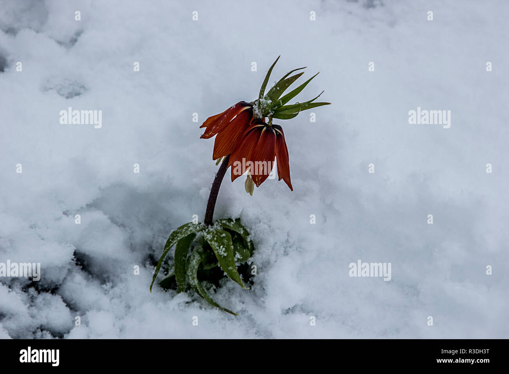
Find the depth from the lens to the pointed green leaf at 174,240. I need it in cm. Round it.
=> Approximately 41 cm
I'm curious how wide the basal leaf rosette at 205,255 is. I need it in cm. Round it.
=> Approximately 10 cm
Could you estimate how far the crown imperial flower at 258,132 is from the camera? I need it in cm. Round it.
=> Approximately 35 cm
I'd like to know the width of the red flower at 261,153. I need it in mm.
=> Approximately 53 mm
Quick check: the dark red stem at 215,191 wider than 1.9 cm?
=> No
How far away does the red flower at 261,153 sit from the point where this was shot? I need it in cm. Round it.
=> Approximately 35 cm
